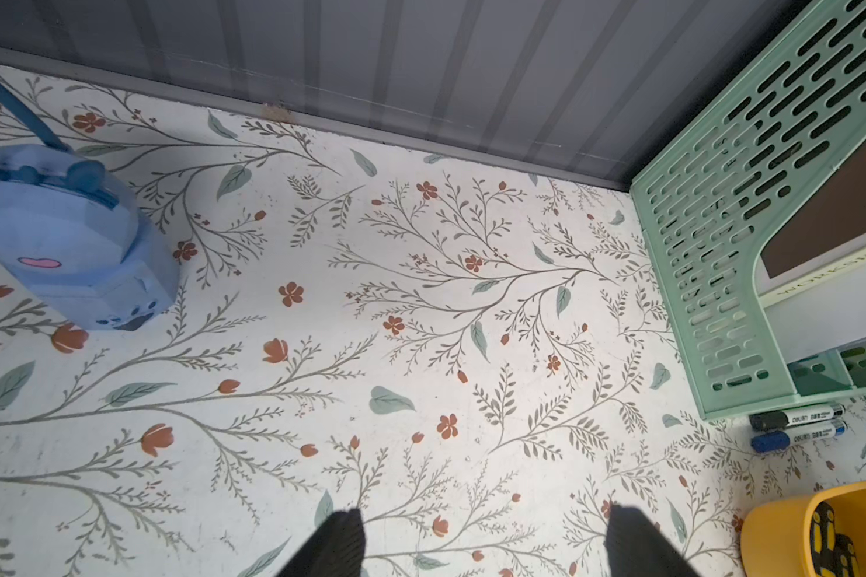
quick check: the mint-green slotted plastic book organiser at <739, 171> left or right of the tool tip Right
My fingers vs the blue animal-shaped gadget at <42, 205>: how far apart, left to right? Left by 17.4 cm
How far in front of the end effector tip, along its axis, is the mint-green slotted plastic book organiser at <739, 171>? About 28.9 cm
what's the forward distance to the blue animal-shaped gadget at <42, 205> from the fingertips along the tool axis About 9.5 cm
